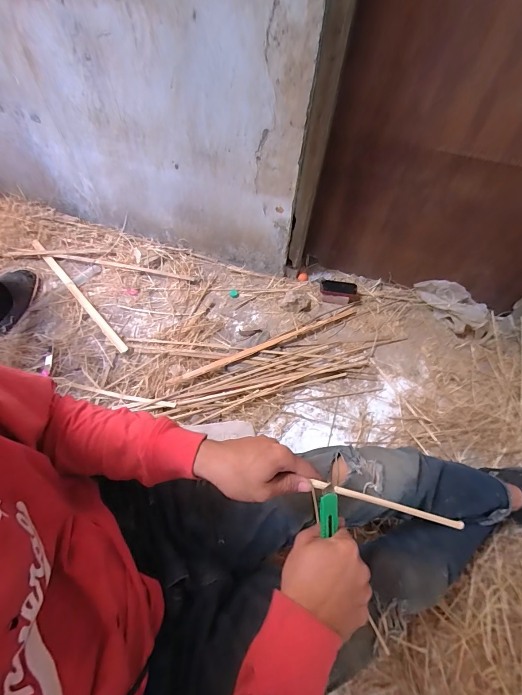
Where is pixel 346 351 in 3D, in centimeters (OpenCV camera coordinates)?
(29.0, 1.3, 106.4)

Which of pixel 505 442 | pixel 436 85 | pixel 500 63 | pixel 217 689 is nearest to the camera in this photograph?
pixel 217 689

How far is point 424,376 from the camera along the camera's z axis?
1037 mm

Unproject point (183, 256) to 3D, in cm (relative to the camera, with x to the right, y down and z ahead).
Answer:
(-31.5, -36.9, 126.7)

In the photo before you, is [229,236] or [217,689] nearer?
[217,689]

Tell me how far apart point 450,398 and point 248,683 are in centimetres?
95.2

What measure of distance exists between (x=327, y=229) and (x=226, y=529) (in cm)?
107.7

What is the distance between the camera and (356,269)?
4.106 ft

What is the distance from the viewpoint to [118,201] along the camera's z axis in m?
1.231

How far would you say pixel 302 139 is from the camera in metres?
0.838

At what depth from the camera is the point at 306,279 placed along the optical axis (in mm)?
1239

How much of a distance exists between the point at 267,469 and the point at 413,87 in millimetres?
1023

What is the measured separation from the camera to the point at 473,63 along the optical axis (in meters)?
0.741

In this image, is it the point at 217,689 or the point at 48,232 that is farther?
the point at 48,232

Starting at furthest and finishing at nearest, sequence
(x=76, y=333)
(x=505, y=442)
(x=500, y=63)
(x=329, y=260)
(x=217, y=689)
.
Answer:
1. (x=329, y=260)
2. (x=76, y=333)
3. (x=505, y=442)
4. (x=500, y=63)
5. (x=217, y=689)

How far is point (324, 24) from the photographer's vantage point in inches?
25.82

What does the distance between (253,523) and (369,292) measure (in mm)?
994

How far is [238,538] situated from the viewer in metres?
0.474

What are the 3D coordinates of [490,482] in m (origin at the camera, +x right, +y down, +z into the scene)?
(0.477, 0.280, 0.650)

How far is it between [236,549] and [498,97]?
113.4 cm

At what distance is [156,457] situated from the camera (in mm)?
357

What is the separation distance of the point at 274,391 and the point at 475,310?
2.522ft

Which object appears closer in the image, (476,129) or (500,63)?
(500,63)
